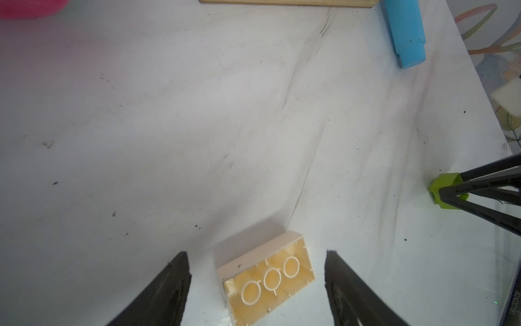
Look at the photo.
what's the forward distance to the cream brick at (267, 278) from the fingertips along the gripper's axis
1.3 centimetres.
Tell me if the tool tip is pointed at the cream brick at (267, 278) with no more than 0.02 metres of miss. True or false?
False.
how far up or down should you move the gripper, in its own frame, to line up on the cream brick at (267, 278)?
Down by 3.3 centimetres.
